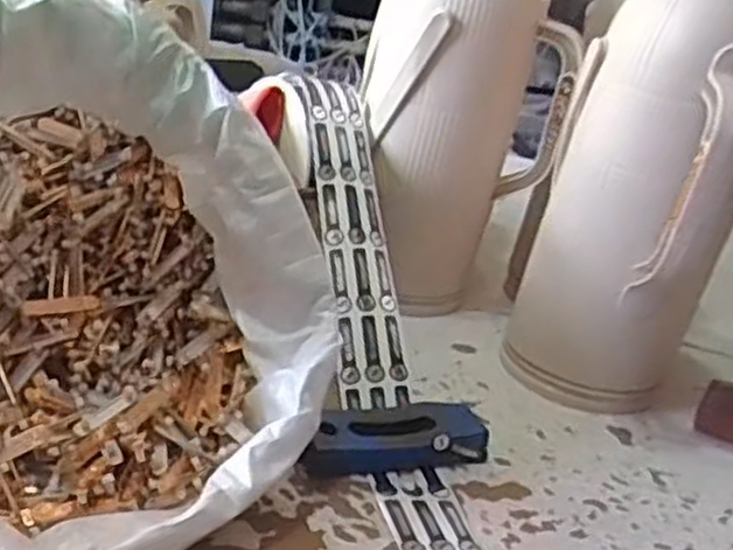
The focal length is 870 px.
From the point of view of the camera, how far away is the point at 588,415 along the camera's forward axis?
75.2cm

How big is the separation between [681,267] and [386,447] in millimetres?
259

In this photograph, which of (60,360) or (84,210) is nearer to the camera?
(60,360)

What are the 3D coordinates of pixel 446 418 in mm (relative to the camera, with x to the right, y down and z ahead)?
(57, 108, 661)

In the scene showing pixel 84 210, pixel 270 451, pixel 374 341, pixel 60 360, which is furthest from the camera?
pixel 374 341

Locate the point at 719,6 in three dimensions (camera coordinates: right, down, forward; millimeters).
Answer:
(230, -177, 673)

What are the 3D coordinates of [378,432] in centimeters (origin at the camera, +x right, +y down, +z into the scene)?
(0.7, 11.6, 63.8)

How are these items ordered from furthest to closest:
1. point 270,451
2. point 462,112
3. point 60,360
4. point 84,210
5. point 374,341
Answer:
point 462,112, point 374,341, point 84,210, point 60,360, point 270,451

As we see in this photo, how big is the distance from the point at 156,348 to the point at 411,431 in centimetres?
19.7

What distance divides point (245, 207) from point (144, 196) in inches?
5.55

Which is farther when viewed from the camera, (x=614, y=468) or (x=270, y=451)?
(x=614, y=468)

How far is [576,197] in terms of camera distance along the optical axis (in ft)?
2.438

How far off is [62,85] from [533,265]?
433 mm

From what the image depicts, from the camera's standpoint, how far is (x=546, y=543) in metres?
0.592

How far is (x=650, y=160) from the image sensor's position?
69.1cm

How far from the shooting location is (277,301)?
0.577 meters

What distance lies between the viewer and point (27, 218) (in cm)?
60.6

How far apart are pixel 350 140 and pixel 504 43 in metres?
0.146

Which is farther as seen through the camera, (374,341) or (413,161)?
(413,161)

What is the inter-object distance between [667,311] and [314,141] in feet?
1.036

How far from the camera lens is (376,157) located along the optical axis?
0.816m

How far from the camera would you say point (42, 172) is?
2.086 feet

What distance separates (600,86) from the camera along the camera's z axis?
0.719 m
